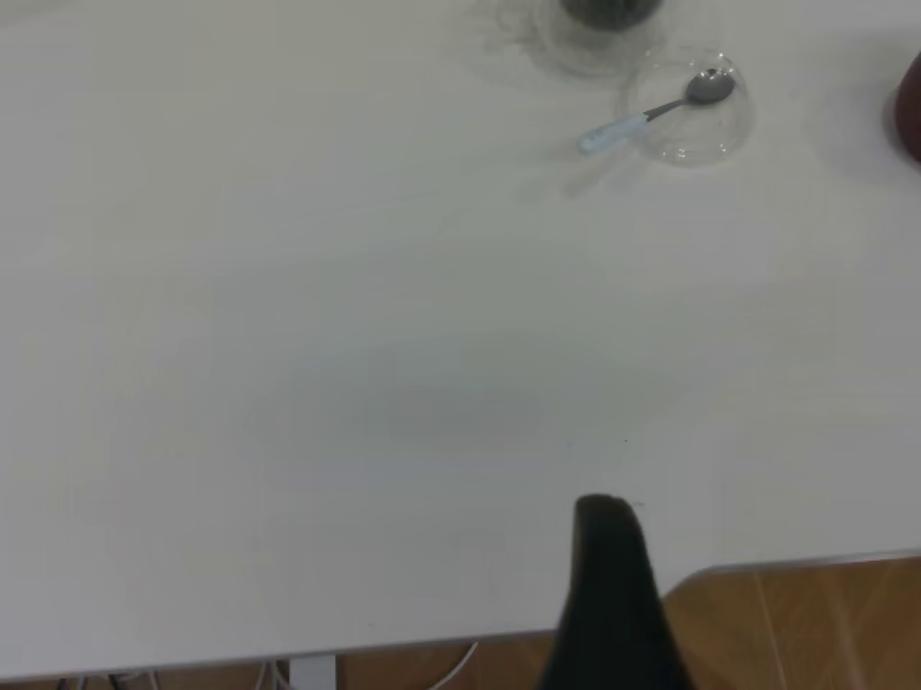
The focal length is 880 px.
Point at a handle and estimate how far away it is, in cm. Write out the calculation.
Position in the image: (602, 137)
Opposite edges: (578, 147), (647, 120)
Apparent size = √((647 - 578)² + (147 - 120)²) = 74 px
True size ≈ 5.0 cm
Depth = focal length × true size / apparent size = 880 × 5.0 / 74 = 59.5 cm
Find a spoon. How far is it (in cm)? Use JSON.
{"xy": [711, 86], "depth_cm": 59.5}
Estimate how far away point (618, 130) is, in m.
0.580
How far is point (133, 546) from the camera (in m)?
0.470
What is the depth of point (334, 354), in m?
0.516
